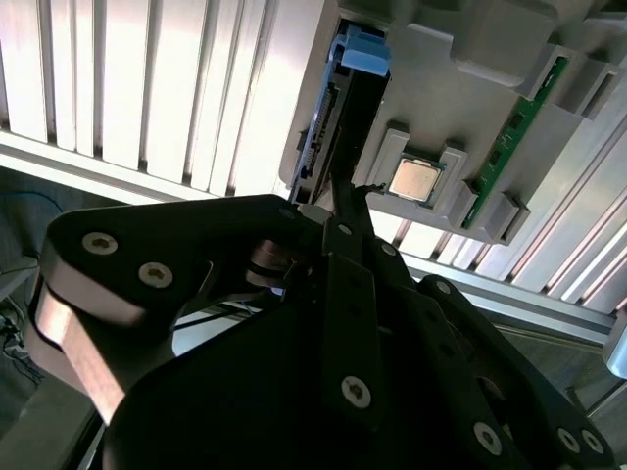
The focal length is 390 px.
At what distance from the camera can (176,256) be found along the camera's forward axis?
0.271ft

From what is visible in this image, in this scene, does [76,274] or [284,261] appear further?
[284,261]

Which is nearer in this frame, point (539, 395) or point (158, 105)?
point (539, 395)

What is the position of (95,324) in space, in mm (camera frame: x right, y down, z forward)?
(-41, 17, 73)

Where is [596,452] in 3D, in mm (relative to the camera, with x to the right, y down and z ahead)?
(59, 46, 80)

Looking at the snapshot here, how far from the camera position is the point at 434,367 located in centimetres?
7.7

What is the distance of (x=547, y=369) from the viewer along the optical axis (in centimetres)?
144.0

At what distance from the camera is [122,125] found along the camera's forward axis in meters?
0.321

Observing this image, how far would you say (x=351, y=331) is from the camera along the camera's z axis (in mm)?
78

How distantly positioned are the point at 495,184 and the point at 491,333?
0.684 feet

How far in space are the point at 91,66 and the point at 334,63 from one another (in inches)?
9.66

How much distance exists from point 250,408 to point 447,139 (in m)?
0.282

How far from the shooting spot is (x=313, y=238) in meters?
0.116

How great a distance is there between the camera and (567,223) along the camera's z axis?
0.335m

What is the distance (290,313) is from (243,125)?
0.843ft

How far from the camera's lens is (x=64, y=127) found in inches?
12.81

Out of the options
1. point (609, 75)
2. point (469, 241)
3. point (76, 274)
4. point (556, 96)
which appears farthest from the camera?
point (469, 241)

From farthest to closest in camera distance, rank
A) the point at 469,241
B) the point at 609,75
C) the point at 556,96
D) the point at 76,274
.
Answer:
the point at 469,241, the point at 556,96, the point at 609,75, the point at 76,274

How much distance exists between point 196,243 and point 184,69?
25.1 centimetres

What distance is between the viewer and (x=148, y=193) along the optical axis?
35.6 centimetres

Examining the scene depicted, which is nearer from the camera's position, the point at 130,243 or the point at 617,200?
the point at 130,243

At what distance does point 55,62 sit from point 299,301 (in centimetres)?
32.1

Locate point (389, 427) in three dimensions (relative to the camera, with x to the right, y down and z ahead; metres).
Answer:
(0.014, 0.035, 0.069)
